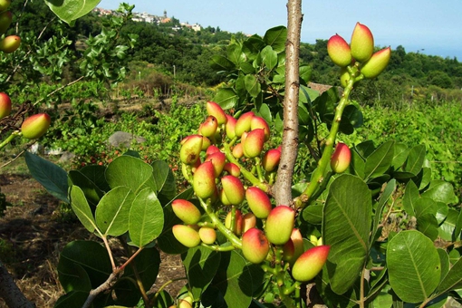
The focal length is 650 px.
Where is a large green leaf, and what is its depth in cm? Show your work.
Pixel: (347, 230)
Edge pixels: (342, 293), (351, 175)
Apparent span = √((351 − 342)² + (293 − 175)²) = 118 px
True span ≈ 6.7 cm
Depth = focal length × true span / apparent span = 650 × 6.7 / 118 = 36.9 cm
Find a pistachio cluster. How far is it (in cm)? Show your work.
Pixel: (239, 196)
Edge pixels: (206, 103), (299, 281)
Apparent span = √((299 − 206)² + (281 − 103)²) = 201 px
True span ≈ 12.4 cm
Depth = focal length × true span / apparent span = 650 × 12.4 / 201 = 40.1 cm
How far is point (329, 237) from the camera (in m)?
0.37
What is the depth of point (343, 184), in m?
0.36
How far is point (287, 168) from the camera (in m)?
0.40
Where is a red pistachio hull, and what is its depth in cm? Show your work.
Pixel: (310, 263)
Edge pixels: (293, 278), (328, 245)
Apparent span = √((328 − 293)² + (278 − 245)²) = 48 px
True span ≈ 2.6 cm
Depth = focal length × true span / apparent span = 650 × 2.6 / 48 = 35.2 cm
